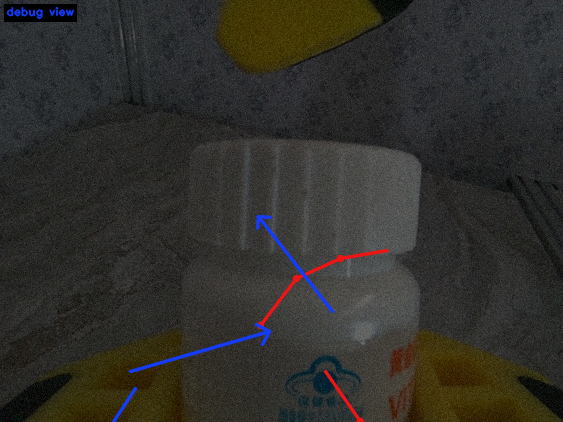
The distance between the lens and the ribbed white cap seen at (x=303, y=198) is 45 millimetres.
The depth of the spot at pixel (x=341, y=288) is 47 millimetres.
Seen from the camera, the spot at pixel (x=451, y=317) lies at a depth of 344 millimetres.
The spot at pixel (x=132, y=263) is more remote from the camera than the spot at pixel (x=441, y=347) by 276 millimetres.
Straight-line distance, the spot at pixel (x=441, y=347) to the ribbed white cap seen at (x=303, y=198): 45 millimetres.
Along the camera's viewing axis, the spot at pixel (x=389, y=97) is 595 millimetres out.
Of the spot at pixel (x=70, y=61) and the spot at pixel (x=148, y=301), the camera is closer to the spot at pixel (x=148, y=301).
